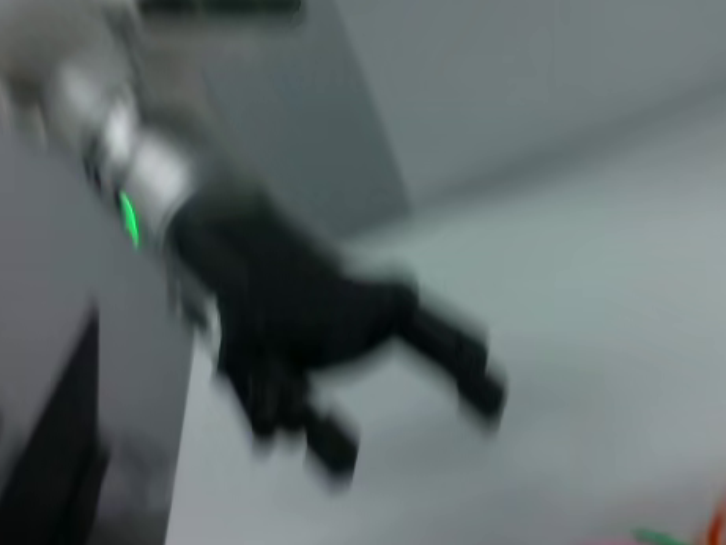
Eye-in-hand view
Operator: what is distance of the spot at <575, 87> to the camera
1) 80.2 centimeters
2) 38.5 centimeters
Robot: 1) 80.2 centimeters
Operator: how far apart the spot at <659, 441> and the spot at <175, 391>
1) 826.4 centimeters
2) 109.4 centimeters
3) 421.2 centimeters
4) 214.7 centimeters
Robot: 2) 109.4 centimeters
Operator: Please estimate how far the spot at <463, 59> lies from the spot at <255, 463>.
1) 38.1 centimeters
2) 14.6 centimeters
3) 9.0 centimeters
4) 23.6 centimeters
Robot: 1) 38.1 centimeters
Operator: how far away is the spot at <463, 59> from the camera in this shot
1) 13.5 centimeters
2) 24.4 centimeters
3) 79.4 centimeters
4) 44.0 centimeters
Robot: 3) 79.4 centimeters
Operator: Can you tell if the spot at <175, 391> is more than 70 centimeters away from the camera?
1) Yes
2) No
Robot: 1) Yes
